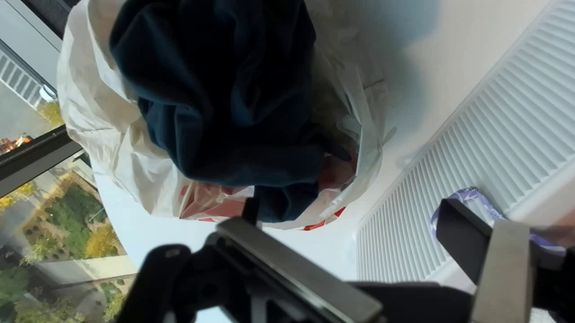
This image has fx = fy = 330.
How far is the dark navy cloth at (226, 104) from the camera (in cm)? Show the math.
Real size: about 14.1 cm
Opposite edges: (147, 126), (310, 82)
Size in the image = sqrt((310 - 147)^2 + (126 - 82)^2) = 169 px
Distance from the camera = focal length * real size / size in the image = 330 * 14.1 / 169 = 27.5 cm
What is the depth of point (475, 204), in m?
0.245
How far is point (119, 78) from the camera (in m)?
0.277
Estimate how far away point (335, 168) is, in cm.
32.7
